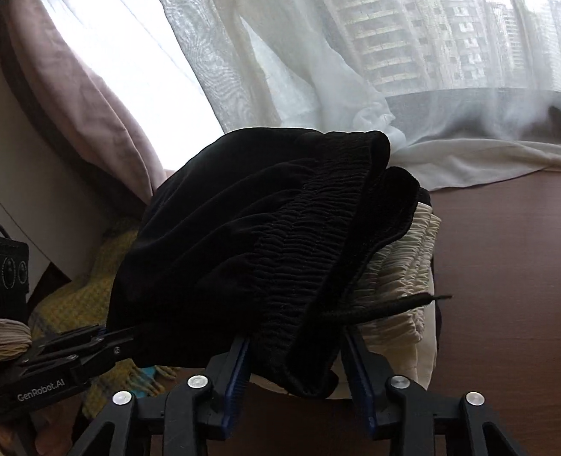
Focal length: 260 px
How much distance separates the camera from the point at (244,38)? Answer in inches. 12.8 in
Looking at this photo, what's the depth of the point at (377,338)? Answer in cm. 11.1 cm
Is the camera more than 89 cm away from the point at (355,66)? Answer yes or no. no
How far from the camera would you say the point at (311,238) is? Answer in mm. 111 mm
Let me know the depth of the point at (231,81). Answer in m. 0.345 m
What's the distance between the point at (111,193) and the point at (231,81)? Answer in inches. 19.8 in
